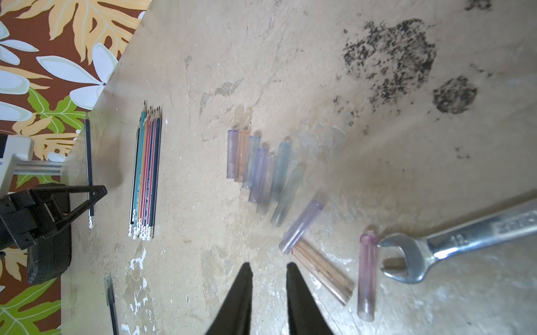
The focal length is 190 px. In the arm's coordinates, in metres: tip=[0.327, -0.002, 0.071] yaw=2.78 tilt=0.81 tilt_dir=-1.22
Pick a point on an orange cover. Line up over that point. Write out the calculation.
Orange cover: at (322, 271)
Going straight down, the gripper lands at: (313, 245)
Gap right in the picture ≈ 0.006 m
Gap up in the picture ≈ -0.017 m
Picture right, in the arm's axes = (cos(yaw), sin(yaw)) = (cos(2.78), sin(2.78)) = (-0.935, 0.354)
Picture up, in the arm's axes = (-sin(yaw), cos(yaw)) = (-0.354, -0.935)
Move = gap right · picture right + gap up · picture up = 0.006 · (-0.935, 0.354) + (-0.017) · (-0.354, -0.935) = (0.000, 0.018) m
Goal = tip + move = (0.327, -0.002) + (0.000, 0.018) = (0.327, 0.016) m
Length of the move = √(0.000² + 0.018²) = 0.018 m
Lined up to begin with (within 0.02 m)? 0.018 < 0.02, so yes
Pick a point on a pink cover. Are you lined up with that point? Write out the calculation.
Pink cover: at (367, 275)
Going straight down, the gripper lands at: (313, 245)
Gap right in the picture ≈ 0.037 m
Gap up in the picture ≈ -0.013 m
Picture right, in the arm's axes = (cos(yaw), sin(yaw)) = (cos(2.78), sin(2.78)) = (-0.935, 0.354)
Picture up, in the arm's axes = (-sin(yaw), cos(yaw)) = (-0.354, -0.935)
Move = gap right · picture right + gap up · picture up = 0.037 · (-0.935, 0.354) + (-0.013) · (-0.354, -0.935) = (-0.030, 0.025) m
Goal = tip + move = (0.327, -0.002) + (-0.030, 0.025) = (0.297, 0.023) m
Length of the move = √((-0.030)² + 0.025²) = 0.039 m
Lined up (within 0.02 m)? 0.039 ≥ 0.02, so no
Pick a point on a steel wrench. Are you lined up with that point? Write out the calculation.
Steel wrench: at (450, 249)
Going straight down, the gripper lands at: (313, 245)
Gap right in the picture ≈ 0.077 m
Gap up in the picture ≈ 0.010 m (measured parallel to the ground, though from here the point appears below the landing spot)
Picture right, in the arm's axes = (cos(yaw), sin(yaw)) = (cos(2.78), sin(2.78)) = (-0.935, 0.354)
Picture up, in the arm's axes = (-sin(yaw), cos(yaw)) = (-0.354, -0.935)
Move = gap right · picture right + gap up · picture up = 0.077 · (-0.935, 0.354) + 0.010 · (-0.354, -0.935) = (-0.076, 0.018) m
Goal = tip + move = (0.327, -0.002) + (-0.076, 0.018) = (0.251, 0.016) m
Length of the move = √((-0.076)² + 0.018²) = 0.078 m
Lined up (within 0.02 m)? 0.078 ≥ 0.02, so no
